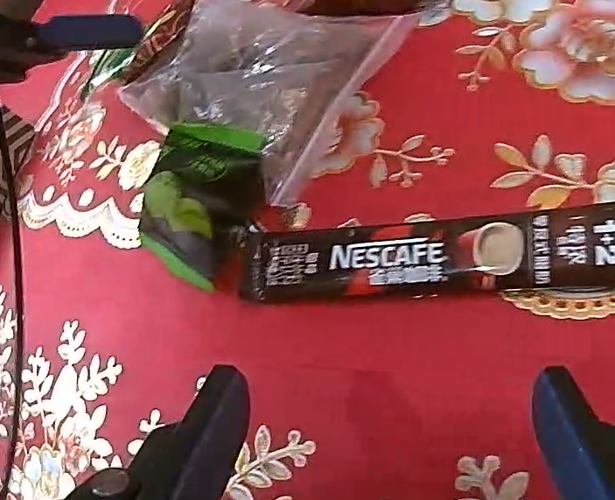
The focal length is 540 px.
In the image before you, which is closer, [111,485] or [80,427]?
[111,485]

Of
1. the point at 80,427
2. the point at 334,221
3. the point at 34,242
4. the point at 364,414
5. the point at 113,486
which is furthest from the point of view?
the point at 34,242

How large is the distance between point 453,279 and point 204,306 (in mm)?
103

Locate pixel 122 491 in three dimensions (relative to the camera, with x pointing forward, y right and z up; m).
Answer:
(0.077, -0.031, -0.039)

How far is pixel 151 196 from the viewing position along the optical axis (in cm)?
20.6

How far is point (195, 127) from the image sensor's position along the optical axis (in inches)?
8.29

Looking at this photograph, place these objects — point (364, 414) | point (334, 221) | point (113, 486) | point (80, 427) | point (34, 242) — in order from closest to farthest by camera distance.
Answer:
point (113, 486), point (364, 414), point (334, 221), point (80, 427), point (34, 242)

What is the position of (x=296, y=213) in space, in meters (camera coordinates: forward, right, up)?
(0.206, -0.004, 0.014)

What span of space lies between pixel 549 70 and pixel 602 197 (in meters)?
0.056

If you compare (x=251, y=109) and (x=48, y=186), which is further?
(x=48, y=186)

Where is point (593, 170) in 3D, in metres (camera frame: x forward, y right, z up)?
(0.150, 0.089, 0.025)

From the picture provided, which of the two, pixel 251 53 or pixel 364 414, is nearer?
pixel 364 414

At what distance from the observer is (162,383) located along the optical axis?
0.683ft

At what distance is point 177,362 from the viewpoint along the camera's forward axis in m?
0.208

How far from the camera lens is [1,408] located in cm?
26.7

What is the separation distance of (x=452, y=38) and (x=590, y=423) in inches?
6.48

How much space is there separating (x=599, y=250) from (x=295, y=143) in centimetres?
11.8

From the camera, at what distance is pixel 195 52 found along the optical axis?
21.2 centimetres

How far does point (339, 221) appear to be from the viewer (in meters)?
0.193

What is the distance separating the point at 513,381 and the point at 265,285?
0.090 meters

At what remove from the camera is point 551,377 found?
0.341ft

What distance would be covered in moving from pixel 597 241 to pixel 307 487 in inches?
4.54

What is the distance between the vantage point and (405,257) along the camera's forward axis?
6.42 inches
